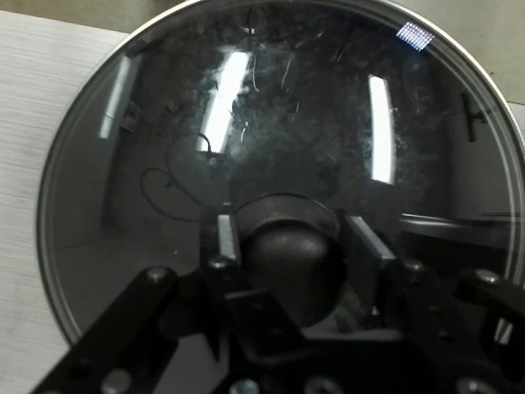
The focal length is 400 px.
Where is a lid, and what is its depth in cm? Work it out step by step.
Pixel: (319, 100)
Endpoints: (42, 182), (514, 122)
Apparent size = √((514 - 42)² + (182 - 122)²) = 476 px
True size ≈ 23.8 cm
Distance from the camera = focal length · true size / apparent size = 400 · 23.8 / 476 = 20.0 cm
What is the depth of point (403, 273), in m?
0.122
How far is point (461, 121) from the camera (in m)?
0.199
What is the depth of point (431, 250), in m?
0.210
